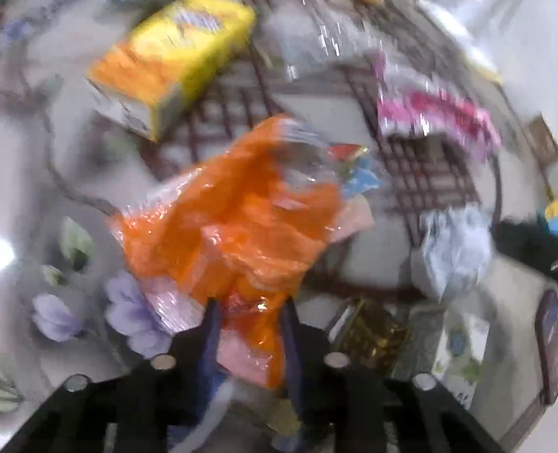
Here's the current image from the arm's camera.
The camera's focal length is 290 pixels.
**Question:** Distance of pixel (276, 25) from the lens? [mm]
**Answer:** 248 mm

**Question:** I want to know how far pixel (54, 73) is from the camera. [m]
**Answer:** 0.162 m

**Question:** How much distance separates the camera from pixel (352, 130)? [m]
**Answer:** 0.222 m

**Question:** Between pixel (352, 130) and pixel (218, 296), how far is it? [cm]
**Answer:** 17.4 cm

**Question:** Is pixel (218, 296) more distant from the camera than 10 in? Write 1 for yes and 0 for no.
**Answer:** 0

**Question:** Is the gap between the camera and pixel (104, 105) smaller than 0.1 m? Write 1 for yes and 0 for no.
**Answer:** 0

